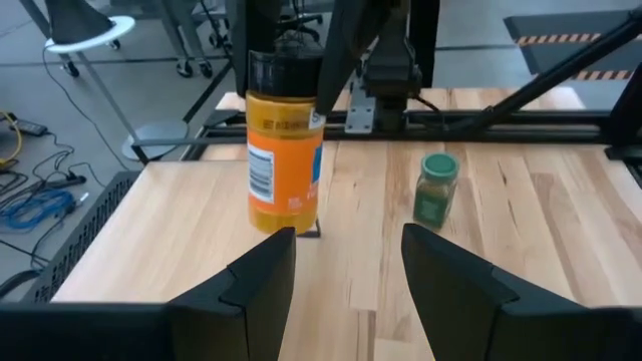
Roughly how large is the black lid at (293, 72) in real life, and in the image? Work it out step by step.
True size ≈ 3.6 cm
Edge pixels: (249, 72), (318, 72)
Apparent size = 318 - 249 = 69 px
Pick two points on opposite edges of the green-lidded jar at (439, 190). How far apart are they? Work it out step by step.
True size ≈ 4.7 cm
Edge pixels: (416, 186), (454, 194)
Apparent size = √((454 - 416)² + (194 - 186)²) = 39 px
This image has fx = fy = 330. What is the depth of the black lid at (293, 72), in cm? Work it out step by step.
Depth = focal length · true size / apparent size = 330 · 3.6 / 69 = 17.2 cm
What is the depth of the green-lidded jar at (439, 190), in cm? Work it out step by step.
Depth = focal length · true size / apparent size = 330 · 4.7 / 39 = 39.8 cm
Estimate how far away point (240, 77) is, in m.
0.183
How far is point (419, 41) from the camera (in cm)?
88.7
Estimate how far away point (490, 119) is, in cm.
54.2
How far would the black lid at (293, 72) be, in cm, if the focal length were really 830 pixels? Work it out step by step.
Depth = focal length · true size / apparent size = 830 · 3.6 / 69 = 43.3 cm
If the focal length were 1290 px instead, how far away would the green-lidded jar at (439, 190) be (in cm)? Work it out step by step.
Depth = focal length · true size / apparent size = 1290 · 4.7 / 39 = 155.5 cm
